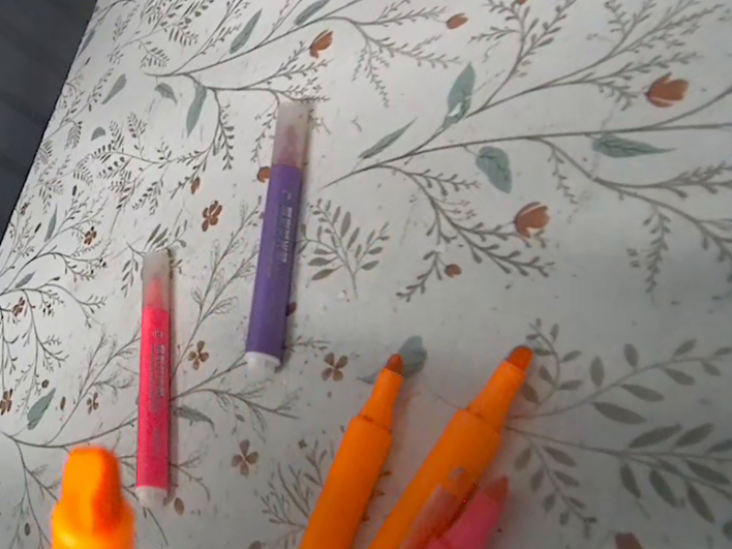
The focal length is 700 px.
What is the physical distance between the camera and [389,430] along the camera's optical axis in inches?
10.52

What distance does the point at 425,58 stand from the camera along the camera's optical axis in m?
0.338

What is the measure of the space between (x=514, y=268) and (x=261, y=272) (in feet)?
0.353

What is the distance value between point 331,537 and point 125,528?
0.648 ft

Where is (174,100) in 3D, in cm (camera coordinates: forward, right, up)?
(46.6, -12.8, 11.2)

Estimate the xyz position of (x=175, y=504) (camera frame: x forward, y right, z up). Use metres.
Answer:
(0.320, -0.087, -0.100)

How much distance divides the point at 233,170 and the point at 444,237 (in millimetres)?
146

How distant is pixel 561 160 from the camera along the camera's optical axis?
28.0cm

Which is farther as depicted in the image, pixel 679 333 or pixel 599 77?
pixel 599 77

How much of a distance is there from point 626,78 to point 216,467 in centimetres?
20.8

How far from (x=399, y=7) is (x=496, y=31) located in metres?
0.061

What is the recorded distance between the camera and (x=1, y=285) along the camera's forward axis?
524mm

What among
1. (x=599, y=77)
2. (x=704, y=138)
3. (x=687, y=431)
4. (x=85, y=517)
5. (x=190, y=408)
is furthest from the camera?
(x=190, y=408)

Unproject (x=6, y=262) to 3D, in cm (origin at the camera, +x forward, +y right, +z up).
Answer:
(54.1, -30.1, 0.8)

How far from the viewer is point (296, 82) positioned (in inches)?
15.38

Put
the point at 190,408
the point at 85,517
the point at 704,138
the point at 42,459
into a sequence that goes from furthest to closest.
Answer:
the point at 42,459 → the point at 190,408 → the point at 704,138 → the point at 85,517

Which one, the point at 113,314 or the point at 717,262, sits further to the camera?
the point at 113,314

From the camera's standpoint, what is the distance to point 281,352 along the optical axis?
0.314 m

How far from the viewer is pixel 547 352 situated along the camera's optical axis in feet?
0.838

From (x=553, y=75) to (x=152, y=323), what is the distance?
20.9 cm

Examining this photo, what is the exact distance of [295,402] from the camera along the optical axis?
30.3 centimetres

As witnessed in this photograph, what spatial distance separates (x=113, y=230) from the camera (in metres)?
0.450

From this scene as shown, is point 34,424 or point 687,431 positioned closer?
point 687,431
